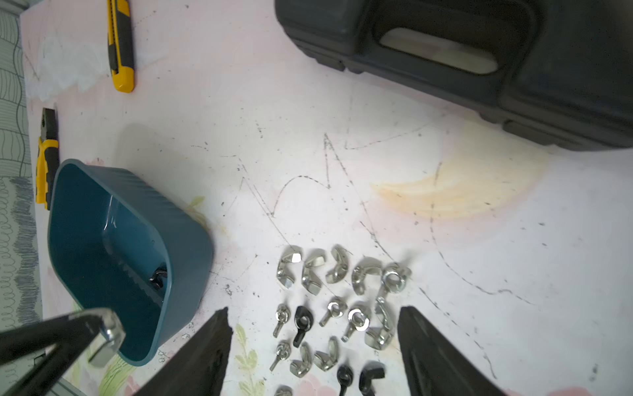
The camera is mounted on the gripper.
To center the case seen at (x=445, y=51) on the gripper's axis, what sideways and vertical motion is required? (Unit: cm) 10.1 cm right, 10.3 cm up.
What is the forward (approach-axis) distance from the jaw tips to the case seen at (x=445, y=51)? (Unit: cm) About 13.8 cm.
How far would my fingertips travel in a straight line to get to the silver nut seen at (x=110, y=329)? (Unit: cm) About 14.8 cm.
